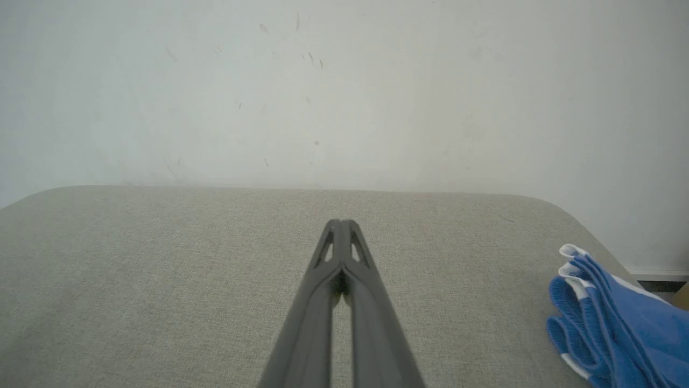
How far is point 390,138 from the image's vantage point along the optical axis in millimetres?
538

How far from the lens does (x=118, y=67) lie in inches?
21.39

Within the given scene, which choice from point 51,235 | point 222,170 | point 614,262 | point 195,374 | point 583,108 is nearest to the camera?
point 195,374

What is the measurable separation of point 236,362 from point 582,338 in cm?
27.8

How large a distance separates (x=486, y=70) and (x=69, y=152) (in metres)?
1.02

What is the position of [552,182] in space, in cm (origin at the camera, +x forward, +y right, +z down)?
(53.4, 43.0, -2.1)

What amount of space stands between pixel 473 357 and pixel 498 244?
0.17 m

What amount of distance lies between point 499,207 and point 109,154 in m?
0.91

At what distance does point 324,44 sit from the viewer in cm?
46.2

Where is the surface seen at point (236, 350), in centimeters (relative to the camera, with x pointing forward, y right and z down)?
(22.5, -9.1, 13.4)

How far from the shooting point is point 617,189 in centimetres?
52.0

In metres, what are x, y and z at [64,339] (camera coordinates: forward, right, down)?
(0.236, -0.263, 0.138)

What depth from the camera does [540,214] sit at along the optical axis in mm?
406

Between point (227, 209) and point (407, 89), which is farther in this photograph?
point (407, 89)

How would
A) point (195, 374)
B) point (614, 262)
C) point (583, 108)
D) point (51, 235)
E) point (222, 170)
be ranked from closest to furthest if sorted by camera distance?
1. point (195, 374)
2. point (614, 262)
3. point (51, 235)
4. point (583, 108)
5. point (222, 170)

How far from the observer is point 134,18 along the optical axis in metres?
0.48

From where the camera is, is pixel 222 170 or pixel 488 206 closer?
pixel 488 206

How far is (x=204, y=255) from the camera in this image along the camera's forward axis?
1.057 feet

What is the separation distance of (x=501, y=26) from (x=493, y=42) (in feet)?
0.08

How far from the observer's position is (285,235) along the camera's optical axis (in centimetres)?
35.3

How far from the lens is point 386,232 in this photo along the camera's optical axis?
1.165 feet

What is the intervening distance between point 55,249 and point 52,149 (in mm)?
575

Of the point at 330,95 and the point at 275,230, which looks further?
the point at 330,95
